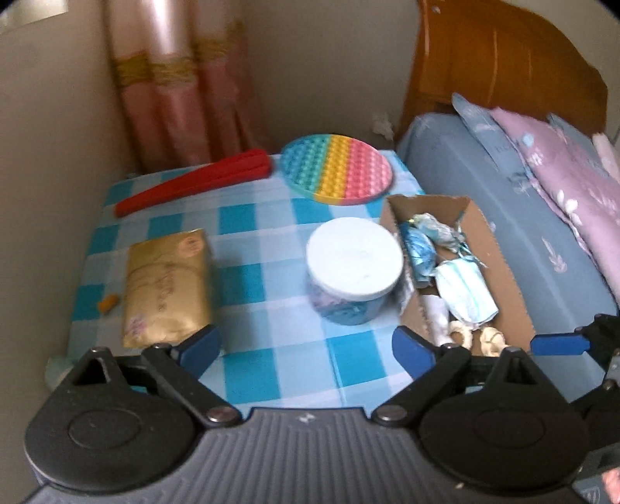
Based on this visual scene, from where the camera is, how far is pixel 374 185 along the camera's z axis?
458 mm

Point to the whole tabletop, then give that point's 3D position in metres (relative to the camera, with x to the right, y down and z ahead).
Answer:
(271, 372), at (-0.037, 0.115, 0.280)

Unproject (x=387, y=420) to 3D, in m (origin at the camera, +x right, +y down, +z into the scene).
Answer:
(0.018, 0.036, 0.057)

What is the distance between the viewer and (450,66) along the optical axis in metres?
0.819

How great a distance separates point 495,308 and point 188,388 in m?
0.319

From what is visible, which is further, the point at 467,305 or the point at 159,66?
the point at 159,66

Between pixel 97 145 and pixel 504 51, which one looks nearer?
pixel 97 145

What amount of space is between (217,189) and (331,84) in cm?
86.4

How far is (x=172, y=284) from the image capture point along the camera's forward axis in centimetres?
26.4

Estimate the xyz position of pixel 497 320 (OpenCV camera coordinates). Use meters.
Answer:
(0.237, 0.076, 0.301)

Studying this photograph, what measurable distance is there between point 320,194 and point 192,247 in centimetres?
21.7

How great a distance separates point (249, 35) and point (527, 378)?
1.153m

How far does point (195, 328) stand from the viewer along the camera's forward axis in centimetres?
24.1

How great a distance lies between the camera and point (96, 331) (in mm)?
286

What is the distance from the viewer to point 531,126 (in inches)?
27.43

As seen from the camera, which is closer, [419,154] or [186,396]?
[186,396]

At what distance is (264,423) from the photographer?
2.23 inches

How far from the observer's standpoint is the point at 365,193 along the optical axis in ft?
1.456
